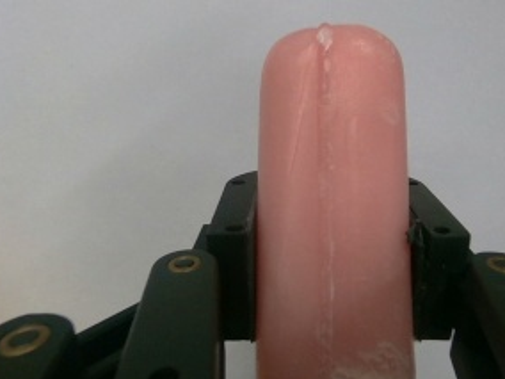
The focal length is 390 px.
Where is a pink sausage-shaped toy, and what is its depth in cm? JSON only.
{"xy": [335, 298], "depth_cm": 7.0}
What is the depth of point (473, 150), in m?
0.194
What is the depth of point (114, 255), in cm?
17.3
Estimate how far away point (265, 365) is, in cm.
7.5
